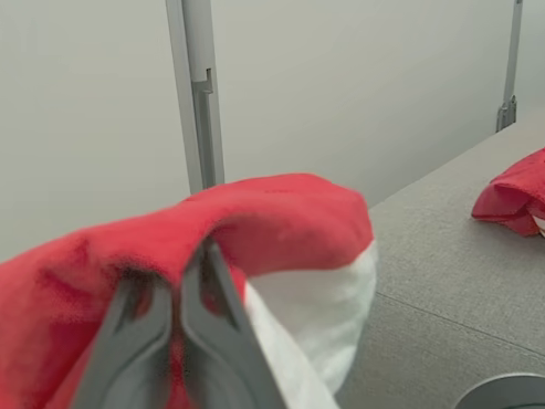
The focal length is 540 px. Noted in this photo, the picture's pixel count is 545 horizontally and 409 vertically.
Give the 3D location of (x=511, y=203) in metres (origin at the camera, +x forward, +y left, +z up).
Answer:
(0.526, -0.213, 0.000)

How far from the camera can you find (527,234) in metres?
0.537

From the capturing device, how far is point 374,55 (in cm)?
103.4

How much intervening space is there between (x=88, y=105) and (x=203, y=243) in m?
0.543

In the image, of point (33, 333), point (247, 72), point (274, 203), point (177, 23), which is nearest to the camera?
point (33, 333)

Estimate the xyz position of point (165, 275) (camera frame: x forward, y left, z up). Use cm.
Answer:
(8.6, 1.7, -1.2)

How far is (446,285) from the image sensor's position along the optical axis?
503 mm

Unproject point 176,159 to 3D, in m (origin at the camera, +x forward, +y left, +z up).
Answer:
(0.713, 0.128, 0.060)

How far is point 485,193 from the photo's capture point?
543 millimetres

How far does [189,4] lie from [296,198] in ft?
2.047

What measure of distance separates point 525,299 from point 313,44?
1.826ft

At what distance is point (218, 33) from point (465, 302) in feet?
1.519

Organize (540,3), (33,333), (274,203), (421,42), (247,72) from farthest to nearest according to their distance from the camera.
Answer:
(540,3) > (421,42) > (247,72) > (274,203) > (33,333)

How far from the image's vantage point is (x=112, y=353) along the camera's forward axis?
7.3 cm

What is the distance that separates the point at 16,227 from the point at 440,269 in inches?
16.88

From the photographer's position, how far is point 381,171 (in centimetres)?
116.0

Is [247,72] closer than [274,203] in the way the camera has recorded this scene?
No

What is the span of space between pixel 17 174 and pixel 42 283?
0.500 m

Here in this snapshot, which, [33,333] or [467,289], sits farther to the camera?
[467,289]

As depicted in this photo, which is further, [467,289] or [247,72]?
[247,72]

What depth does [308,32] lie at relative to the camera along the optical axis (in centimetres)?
87.6

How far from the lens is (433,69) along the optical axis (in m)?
1.226

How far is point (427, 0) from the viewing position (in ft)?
3.736
